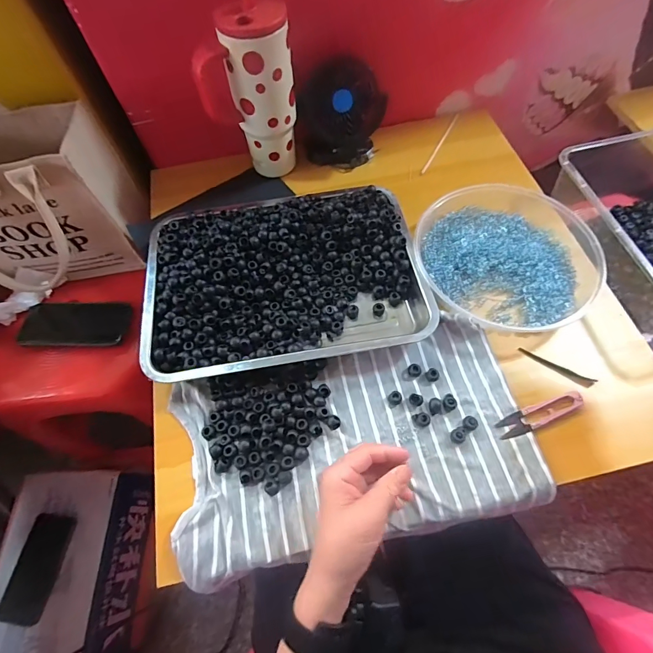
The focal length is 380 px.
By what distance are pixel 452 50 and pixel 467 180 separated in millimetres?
218

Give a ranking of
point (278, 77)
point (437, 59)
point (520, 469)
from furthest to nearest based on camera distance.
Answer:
point (437, 59) > point (278, 77) > point (520, 469)

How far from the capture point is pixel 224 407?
0.43 m

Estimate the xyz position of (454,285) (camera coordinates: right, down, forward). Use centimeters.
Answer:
(16.7, -5.3, 49.0)

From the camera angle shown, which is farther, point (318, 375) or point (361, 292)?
point (361, 292)

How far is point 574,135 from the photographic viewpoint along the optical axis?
0.78m

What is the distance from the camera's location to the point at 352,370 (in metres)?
0.45

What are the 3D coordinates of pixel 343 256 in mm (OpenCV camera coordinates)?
(23, -92, 496)

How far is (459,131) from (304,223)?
1.128 ft

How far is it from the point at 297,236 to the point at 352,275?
9.0 centimetres

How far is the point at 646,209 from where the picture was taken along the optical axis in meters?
0.63

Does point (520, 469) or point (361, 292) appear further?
point (361, 292)

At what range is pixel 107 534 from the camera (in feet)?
2.27

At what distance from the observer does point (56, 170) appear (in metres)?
0.46

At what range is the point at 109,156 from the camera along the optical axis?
1.794 ft

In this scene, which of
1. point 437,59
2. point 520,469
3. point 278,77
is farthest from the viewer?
point 437,59

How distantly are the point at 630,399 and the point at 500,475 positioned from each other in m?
0.18

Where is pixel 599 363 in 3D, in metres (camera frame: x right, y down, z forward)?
(0.323, 0.043, 0.448)

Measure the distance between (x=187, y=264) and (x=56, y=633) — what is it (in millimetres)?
681

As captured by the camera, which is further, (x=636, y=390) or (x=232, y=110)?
(x=232, y=110)

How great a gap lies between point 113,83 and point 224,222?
24.9 centimetres

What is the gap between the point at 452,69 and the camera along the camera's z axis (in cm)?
63.0

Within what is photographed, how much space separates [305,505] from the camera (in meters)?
0.39
